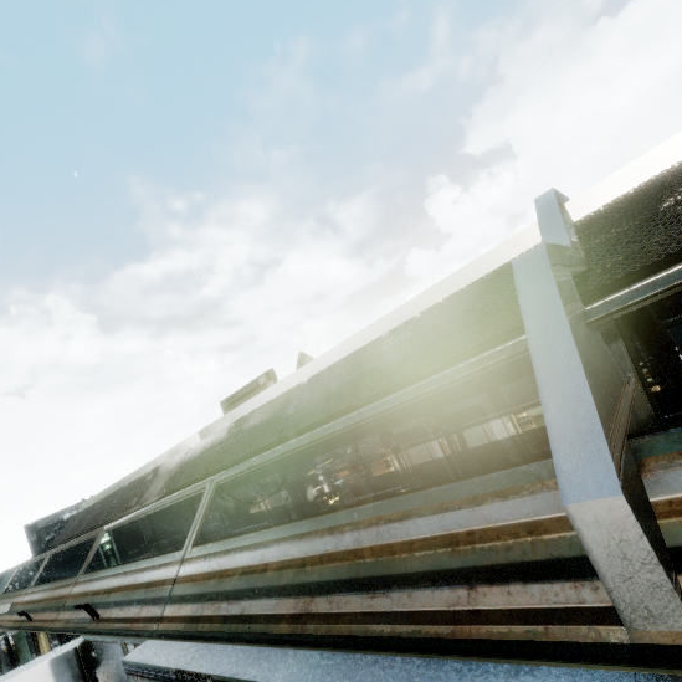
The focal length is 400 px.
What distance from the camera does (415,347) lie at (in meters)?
3.92

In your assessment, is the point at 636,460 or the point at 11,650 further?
the point at 11,650

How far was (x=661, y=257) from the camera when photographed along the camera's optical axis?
2.35 m

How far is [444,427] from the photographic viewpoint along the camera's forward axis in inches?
415

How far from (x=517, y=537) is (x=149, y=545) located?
60.0 ft

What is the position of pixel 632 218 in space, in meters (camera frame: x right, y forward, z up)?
(2.13, 2.77, 0.89)

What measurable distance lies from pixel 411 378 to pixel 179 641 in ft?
8.73

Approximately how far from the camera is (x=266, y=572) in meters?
2.68

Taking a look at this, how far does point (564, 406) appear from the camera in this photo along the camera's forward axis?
1398 mm

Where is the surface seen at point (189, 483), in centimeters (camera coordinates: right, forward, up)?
(-235, 641, -224)

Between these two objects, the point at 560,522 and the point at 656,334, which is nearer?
the point at 560,522

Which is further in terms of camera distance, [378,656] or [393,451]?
[393,451]

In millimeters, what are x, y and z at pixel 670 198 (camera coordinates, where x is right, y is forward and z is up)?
(2290, 2617, 988)

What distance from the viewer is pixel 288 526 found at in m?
2.77

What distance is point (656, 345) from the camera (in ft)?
18.2

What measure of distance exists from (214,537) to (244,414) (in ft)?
44.7

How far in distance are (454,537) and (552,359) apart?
35.4 inches

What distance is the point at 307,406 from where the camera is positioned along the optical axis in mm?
4963

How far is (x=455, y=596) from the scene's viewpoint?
1.62 meters

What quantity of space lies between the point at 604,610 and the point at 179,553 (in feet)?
12.2

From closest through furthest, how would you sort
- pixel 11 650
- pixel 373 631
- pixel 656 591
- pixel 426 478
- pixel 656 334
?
pixel 656 591 < pixel 373 631 < pixel 656 334 < pixel 11 650 < pixel 426 478

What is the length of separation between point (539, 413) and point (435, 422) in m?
2.65

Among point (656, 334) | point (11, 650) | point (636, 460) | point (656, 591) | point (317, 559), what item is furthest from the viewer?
point (11, 650)
